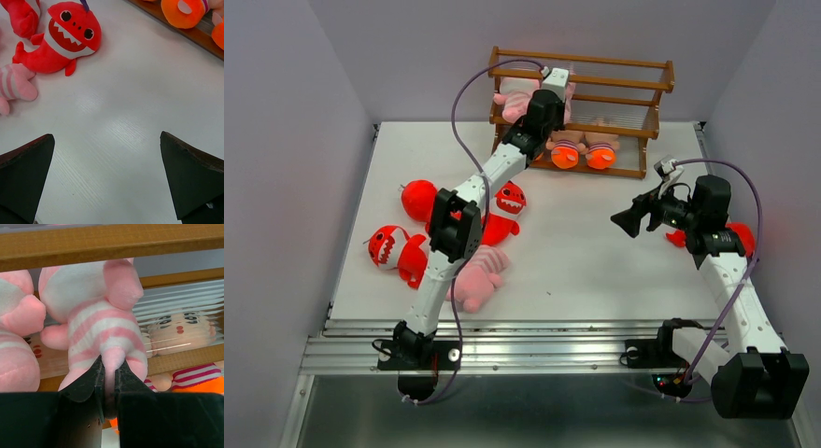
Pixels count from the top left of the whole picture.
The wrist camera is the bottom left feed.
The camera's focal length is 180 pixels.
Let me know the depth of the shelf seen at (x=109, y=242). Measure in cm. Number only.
9.8
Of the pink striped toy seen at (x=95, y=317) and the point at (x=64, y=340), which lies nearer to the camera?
pink striped toy seen at (x=95, y=317)
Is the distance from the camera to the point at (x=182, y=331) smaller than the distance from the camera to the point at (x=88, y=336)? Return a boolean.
false
